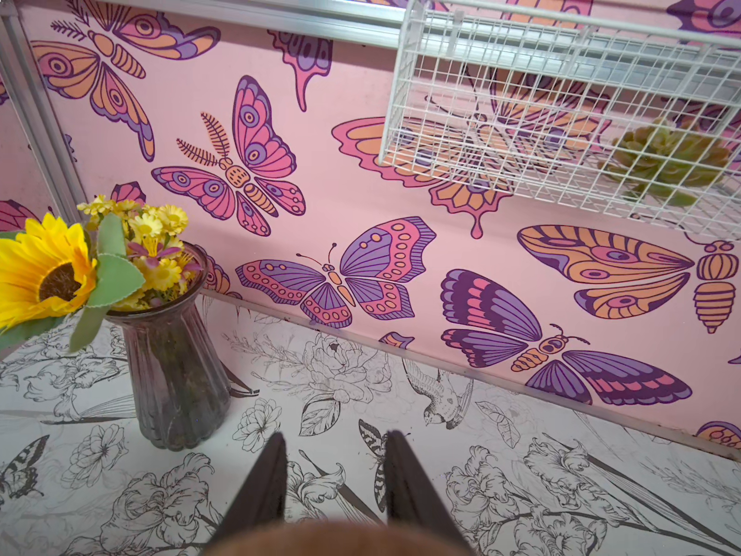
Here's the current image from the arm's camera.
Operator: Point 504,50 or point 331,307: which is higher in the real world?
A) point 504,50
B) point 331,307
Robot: A) point 504,50
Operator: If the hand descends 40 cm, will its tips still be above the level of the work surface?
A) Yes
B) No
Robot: B) No
